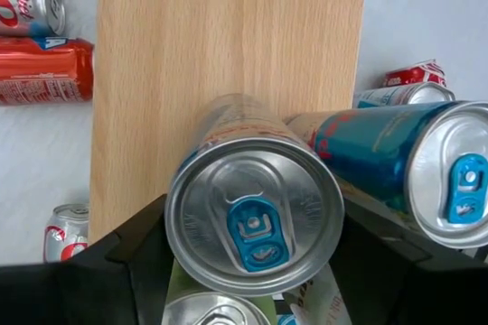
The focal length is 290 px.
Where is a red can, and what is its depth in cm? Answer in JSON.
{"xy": [14, 71], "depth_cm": 26.2}
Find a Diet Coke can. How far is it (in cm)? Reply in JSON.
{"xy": [68, 225], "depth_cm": 28.9}
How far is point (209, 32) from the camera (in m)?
0.21
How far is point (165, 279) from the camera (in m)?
0.09
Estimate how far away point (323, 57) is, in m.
0.23
